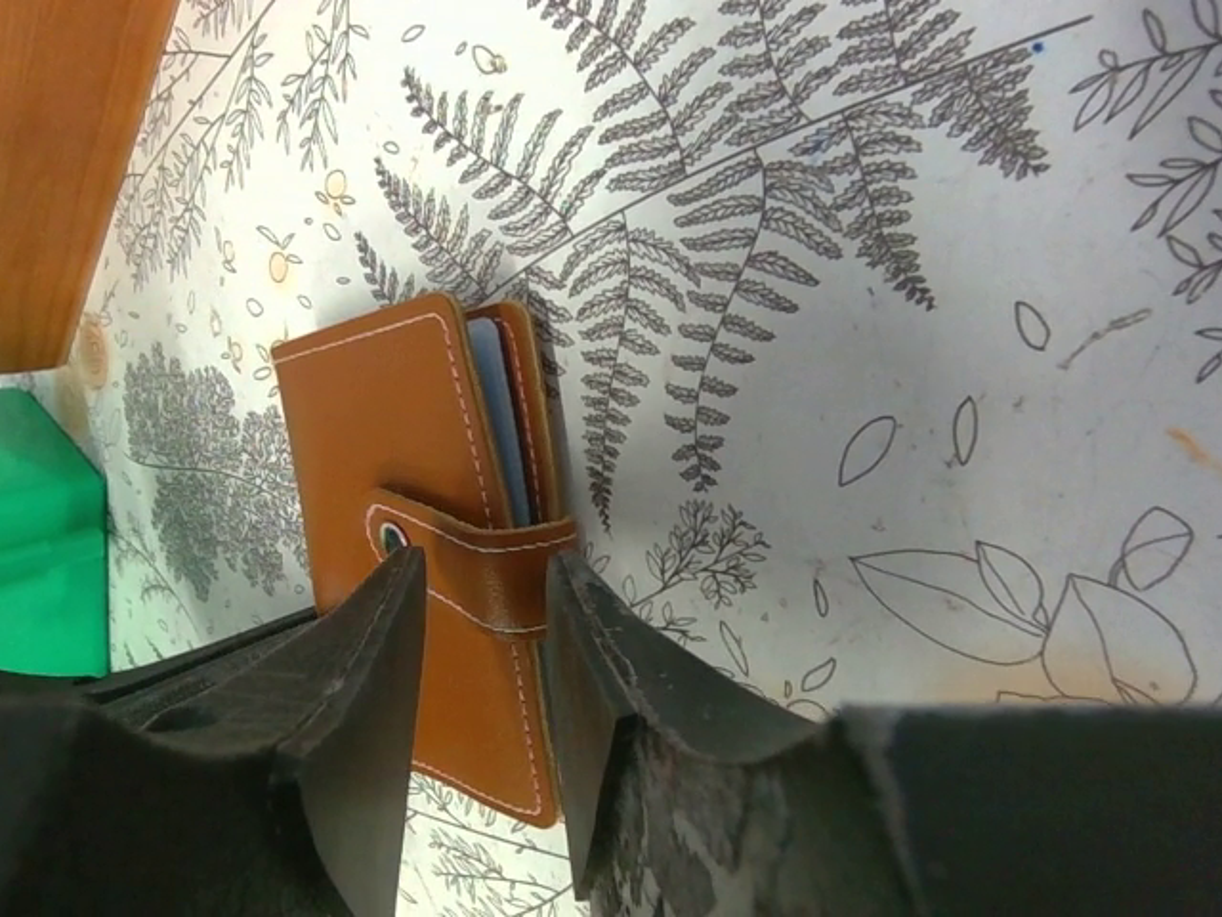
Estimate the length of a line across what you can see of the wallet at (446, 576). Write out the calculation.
Real size ≈ 10.2 cm
Edge pixels: (400, 305), (486, 802)
Size in pixels = √((486 - 400)² + (802 - 305)²) = 504 px
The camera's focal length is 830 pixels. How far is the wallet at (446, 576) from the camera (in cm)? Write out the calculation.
Distance from the camera = focal length · real size / size in pixels = 830 · 10.2 / 504 = 16.8 cm
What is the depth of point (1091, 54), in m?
0.093
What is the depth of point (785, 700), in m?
0.136
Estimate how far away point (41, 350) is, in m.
0.333
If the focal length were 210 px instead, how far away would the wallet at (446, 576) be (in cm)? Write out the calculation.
Distance from the camera = focal length · real size / size in pixels = 210 · 10.2 / 504 = 4.2 cm
